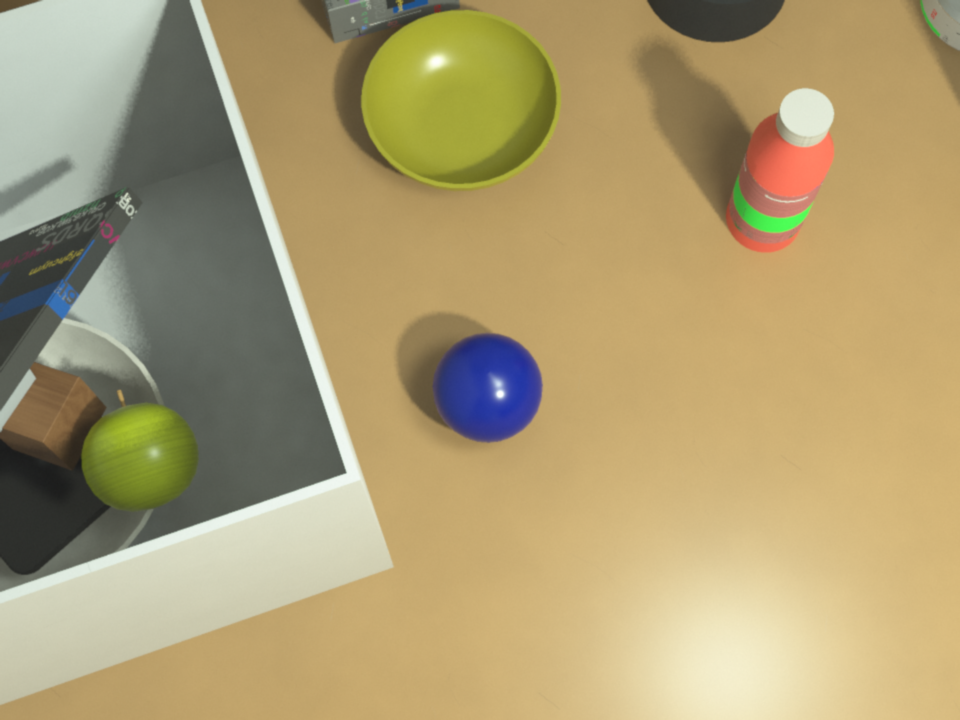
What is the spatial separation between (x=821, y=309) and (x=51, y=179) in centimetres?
49.4

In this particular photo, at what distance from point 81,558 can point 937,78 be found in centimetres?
63.7

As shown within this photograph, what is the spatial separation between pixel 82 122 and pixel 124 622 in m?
0.300

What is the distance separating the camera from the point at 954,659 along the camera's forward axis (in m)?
0.871

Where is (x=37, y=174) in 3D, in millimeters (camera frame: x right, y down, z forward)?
(-275, -115, 914)

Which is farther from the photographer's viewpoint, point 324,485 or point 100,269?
point 100,269

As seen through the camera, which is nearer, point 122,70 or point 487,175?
point 122,70

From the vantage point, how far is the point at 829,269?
0.950 metres

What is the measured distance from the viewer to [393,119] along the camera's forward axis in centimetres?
97.8

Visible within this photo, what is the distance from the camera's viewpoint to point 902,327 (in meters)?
0.937

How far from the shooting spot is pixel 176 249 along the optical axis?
958 mm

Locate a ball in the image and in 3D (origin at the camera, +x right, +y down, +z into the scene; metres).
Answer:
[487, 387], at (0.004, 0.016, 0.860)

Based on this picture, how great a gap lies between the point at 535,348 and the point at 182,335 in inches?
8.86

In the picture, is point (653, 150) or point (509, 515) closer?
point (509, 515)

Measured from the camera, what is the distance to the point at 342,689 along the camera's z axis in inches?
34.27

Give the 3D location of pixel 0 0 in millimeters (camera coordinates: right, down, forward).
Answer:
(-333, -250, 1023)

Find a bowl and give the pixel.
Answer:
(461, 100)

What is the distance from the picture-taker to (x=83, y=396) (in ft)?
2.733

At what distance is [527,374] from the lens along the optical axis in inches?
34.29
